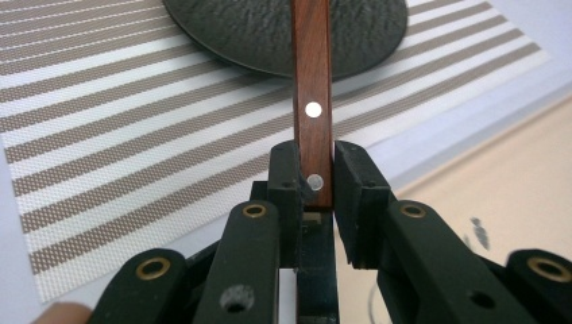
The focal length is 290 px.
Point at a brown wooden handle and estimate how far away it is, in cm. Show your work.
Position in the image: (319, 158)
Edge pixels: (295, 105), (330, 104)
Size in the image = sqrt((330 - 295)^2 + (105 - 104)^2) = 35 px
Real size ≈ 1.2 cm
Distance = focal length * real size / size in the image = 290 * 1.2 / 35 = 9.9 cm
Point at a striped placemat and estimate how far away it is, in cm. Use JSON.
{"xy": [143, 126], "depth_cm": 19.0}
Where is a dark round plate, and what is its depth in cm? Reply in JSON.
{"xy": [240, 29], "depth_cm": 23.0}
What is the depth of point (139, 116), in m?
0.192
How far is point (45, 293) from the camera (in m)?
0.142
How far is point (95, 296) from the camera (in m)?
0.144
